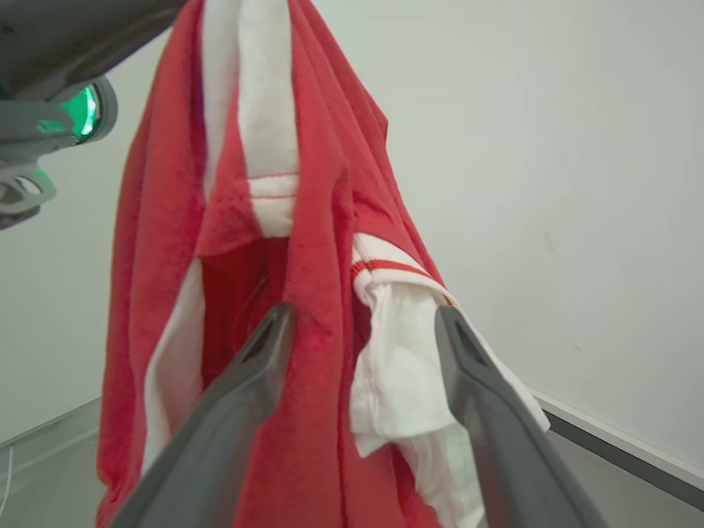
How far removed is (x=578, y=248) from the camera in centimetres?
51.0

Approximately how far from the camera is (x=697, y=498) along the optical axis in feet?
1.490

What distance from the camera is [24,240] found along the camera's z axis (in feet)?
1.629

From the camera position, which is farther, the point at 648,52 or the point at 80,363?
the point at 80,363

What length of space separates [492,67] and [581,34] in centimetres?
12.4

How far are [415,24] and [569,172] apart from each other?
35.8cm

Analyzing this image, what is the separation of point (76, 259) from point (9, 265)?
7.9 centimetres

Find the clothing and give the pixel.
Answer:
(312, 292)

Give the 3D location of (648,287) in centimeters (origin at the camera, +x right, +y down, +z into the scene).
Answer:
(39.7, 3.0, 45.0)

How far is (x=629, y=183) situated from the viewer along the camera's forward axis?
437mm

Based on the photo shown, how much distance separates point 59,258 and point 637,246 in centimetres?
81.3

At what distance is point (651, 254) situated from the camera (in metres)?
0.438

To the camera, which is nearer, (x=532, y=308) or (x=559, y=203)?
(x=559, y=203)

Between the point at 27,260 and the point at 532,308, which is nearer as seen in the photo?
the point at 27,260

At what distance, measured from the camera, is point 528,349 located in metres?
0.631

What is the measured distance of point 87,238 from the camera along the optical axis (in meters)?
0.551

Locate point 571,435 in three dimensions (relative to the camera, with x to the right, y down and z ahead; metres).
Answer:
(0.397, 0.311, 0.597)

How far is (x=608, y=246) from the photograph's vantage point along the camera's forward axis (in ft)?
1.565
